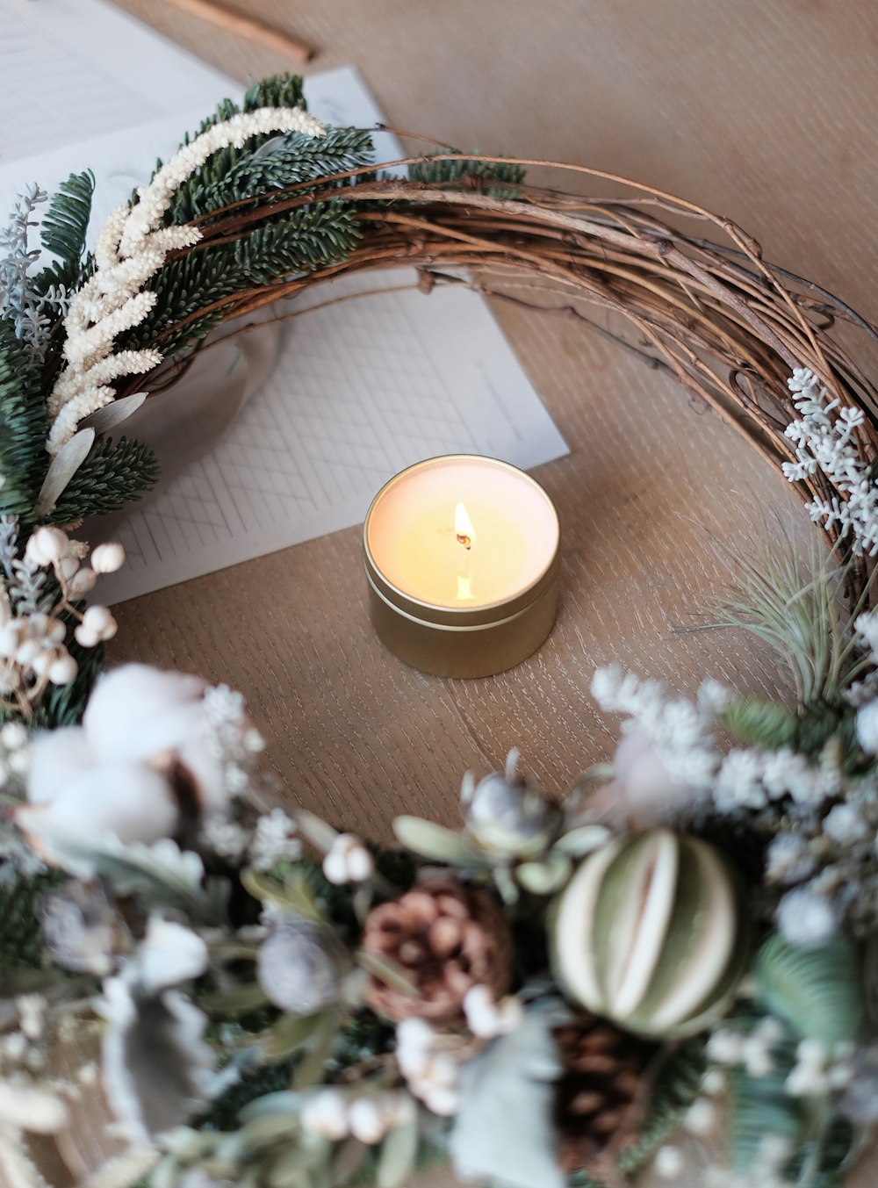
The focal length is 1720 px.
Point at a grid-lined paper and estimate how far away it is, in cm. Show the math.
Position in the image: (340, 429)
Edge pixels: (101, 582), (500, 333)
Span in the image = sqrt((500 - 101)**2 + (582 - 333)**2) = 470 px
Real span ~ 17.0 cm
Distance = focal length * real span / span in the image = 1720 * 17.0 / 470 = 62.2 cm
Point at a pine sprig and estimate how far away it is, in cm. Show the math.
Position in the image: (239, 273)
Edge pixels: (123, 345), (350, 212)
Span in the image = sqrt((350 - 123)**2 + (345 - 212)**2) = 263 px
Real span ~ 8.5 cm
Distance = focal length * real span / span in the image = 1720 * 8.5 / 263 = 55.6 cm
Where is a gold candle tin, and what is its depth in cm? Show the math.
Position in the image: (464, 622)
Edge pixels: (404, 658), (554, 507)
Span in the image = sqrt((554 - 404)**2 + (658 - 507)**2) = 213 px
Real span ~ 6.7 cm
Distance = focal length * real span / span in the image = 1720 * 6.7 / 213 = 54.1 cm
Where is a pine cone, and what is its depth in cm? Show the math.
Position in the image: (594, 1087)
Edge pixels: (581, 1167), (605, 1023)
Span in the image = sqrt((605 - 581)**2 + (1167 - 1023)**2) = 146 px
Real span ~ 3.4 cm
Distance = focal length * real span / span in the image = 1720 * 3.4 / 146 = 40.1 cm
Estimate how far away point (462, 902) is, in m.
0.41
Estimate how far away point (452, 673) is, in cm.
55.6
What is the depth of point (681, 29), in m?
0.71
